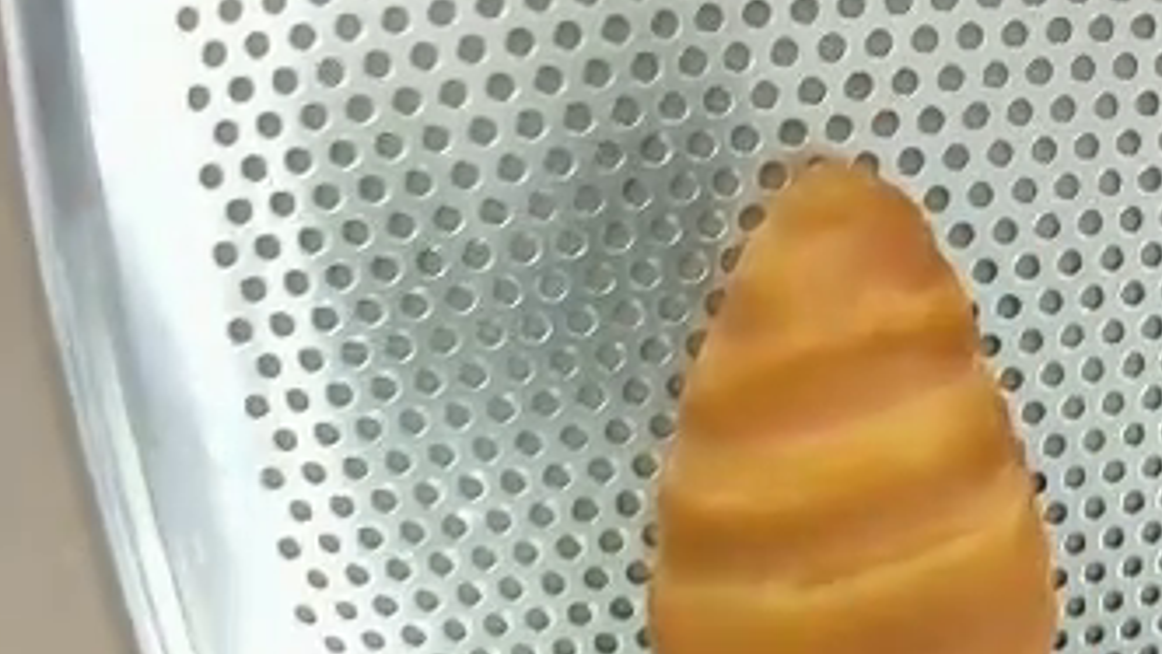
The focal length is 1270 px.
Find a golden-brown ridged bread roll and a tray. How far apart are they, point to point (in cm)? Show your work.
Golden-brown ridged bread roll: pixel (855, 617), depth ≈ 19.4 cm
Tray: pixel (418, 75), depth ≈ 20.1 cm
Difference across the image ≈ 11.5 cm
Depth difference = 20.1 - 19.4 = 0.7 cm
Distance = sqrt(difference across the image^2 + depth difference^2) = sqrt(11.5^2 + 0.7^2) = 11.5 cm
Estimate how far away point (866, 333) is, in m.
0.193
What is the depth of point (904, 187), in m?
0.217
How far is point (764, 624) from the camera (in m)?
0.198
